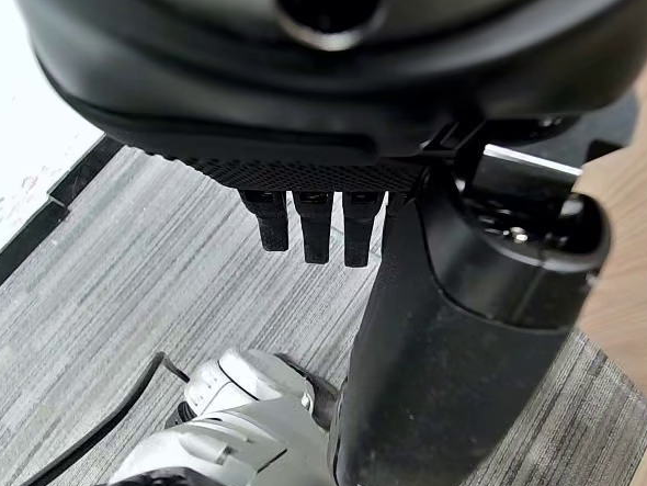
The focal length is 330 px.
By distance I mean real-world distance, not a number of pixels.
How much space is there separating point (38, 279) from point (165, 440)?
2.205ft

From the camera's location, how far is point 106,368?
0.622 metres

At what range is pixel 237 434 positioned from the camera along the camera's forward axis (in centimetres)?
24.5

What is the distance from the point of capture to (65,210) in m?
0.743

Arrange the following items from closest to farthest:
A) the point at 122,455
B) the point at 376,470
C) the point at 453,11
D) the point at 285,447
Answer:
the point at 453,11
the point at 376,470
the point at 285,447
the point at 122,455

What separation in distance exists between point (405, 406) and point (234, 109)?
62mm

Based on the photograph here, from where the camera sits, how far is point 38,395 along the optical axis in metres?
0.623

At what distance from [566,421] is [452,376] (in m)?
0.617

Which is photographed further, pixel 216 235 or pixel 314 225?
pixel 216 235

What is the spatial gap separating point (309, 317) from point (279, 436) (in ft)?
1.091

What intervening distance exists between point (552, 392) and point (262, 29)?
655mm

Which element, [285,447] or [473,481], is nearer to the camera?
[285,447]

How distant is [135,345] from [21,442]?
0.822ft

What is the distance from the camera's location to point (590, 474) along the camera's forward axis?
465 mm

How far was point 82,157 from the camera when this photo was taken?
736mm

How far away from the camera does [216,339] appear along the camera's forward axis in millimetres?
613

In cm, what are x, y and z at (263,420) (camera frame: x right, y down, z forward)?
(-5.3, 15.6, 29.3)

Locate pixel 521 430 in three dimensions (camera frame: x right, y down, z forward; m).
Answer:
(0.310, 0.294, 0.498)

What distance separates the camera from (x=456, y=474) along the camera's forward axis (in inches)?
2.71

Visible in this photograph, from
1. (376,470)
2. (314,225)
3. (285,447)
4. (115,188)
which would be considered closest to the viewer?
(376,470)

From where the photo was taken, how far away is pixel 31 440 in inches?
23.53

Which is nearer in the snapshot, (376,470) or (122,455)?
(376,470)

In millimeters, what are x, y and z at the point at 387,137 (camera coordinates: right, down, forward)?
(10, -17, 54)
